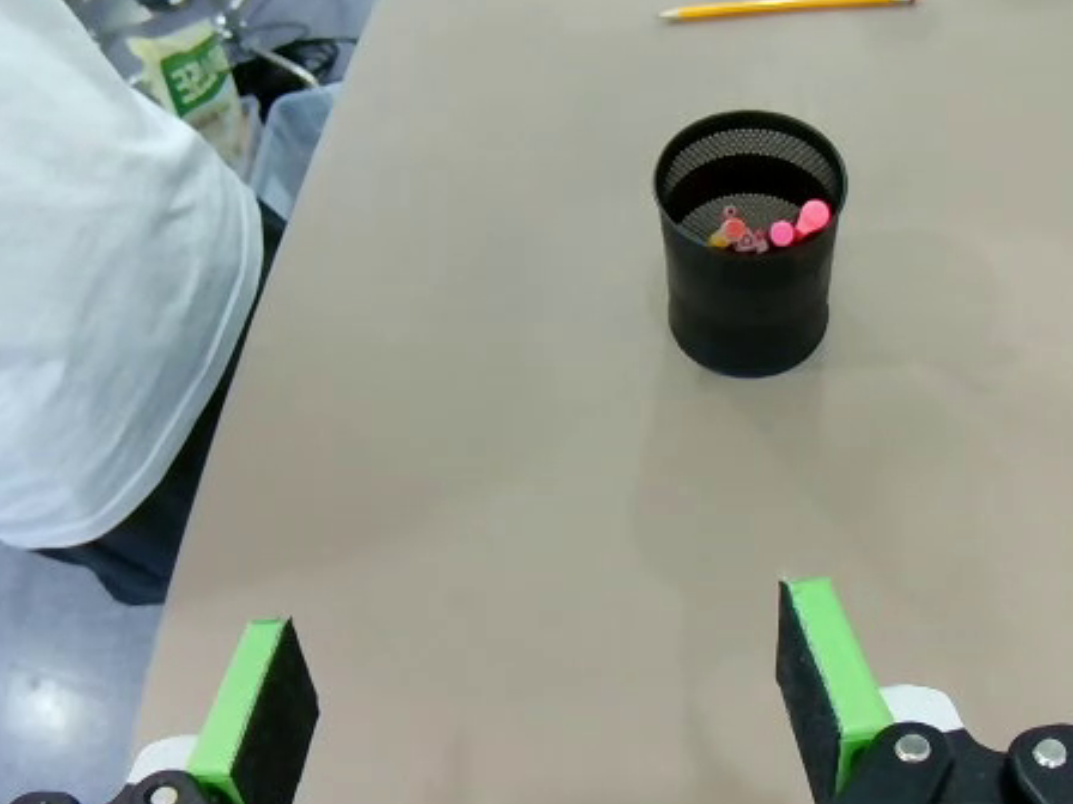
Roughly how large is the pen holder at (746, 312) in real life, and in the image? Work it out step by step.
Physical span ≈ 12.5 cm
Opposite edges: (750, 111), (750, 374)
Apparent span = 374 − 111 = 263 px
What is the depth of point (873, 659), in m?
0.339
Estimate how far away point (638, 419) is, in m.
0.419
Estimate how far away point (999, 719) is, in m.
0.313
